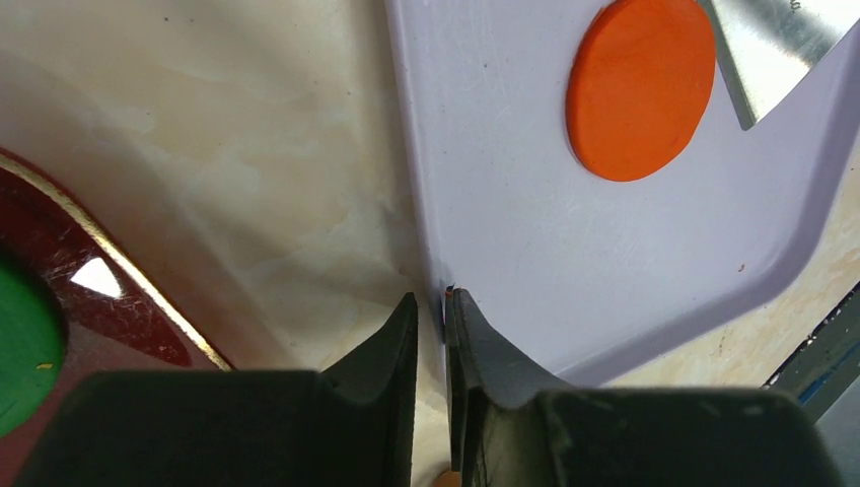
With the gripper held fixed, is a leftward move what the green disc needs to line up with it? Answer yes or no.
No

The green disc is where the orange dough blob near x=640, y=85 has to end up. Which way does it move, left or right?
Left

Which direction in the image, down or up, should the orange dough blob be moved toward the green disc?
Down

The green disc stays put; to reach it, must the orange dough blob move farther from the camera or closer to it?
Closer

